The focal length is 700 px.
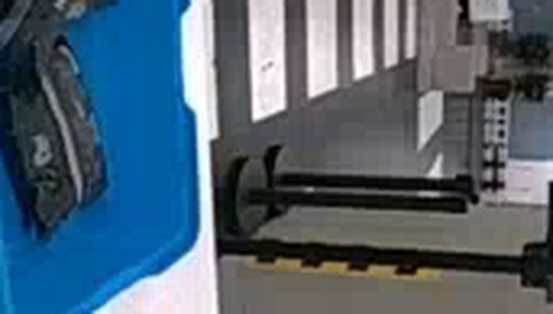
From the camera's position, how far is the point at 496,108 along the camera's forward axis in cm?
1080.6

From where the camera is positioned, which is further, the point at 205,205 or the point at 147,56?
the point at 205,205

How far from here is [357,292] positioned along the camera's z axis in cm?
274.3

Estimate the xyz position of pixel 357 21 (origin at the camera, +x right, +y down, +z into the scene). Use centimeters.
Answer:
(51.9, -85.8, 438.3)

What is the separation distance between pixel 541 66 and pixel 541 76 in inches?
6.23

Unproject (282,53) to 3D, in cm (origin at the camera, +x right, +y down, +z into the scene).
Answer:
(4.1, -47.0, 320.5)

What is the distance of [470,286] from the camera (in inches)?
101.45

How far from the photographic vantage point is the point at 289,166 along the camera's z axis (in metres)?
3.397

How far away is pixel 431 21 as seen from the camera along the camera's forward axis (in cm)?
708.6

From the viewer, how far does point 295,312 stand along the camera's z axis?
2.850 m

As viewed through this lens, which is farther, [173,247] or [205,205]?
[205,205]

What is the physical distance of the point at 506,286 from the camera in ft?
8.292

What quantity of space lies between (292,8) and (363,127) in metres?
1.638

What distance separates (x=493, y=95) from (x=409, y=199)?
872.6cm

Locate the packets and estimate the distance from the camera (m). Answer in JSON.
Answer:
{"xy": [66, 137], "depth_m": 0.512}

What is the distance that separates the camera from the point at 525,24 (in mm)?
10589

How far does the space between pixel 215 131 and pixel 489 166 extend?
8951 mm
